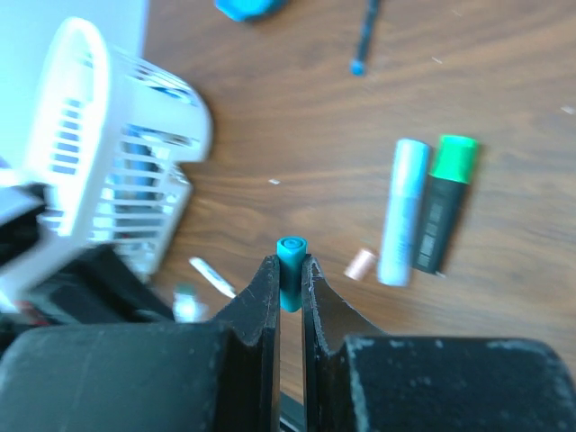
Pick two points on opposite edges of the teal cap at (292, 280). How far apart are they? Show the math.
Actual size: about 3.1 cm
Endpoints: (292, 237), (292, 312)
Size in pixels = 312 - 237 = 75 px
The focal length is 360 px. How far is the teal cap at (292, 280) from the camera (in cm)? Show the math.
Distance from the camera = focal length * actual size / size in pixels = 360 * 3.1 / 75 = 14.9 cm
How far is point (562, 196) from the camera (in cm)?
22.6
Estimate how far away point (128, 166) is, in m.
0.445
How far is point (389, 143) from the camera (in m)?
0.315
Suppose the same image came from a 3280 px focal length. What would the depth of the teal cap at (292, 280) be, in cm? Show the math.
Distance from the camera = focal length * actual size / size in pixels = 3280 * 3.1 / 75 = 135.6 cm
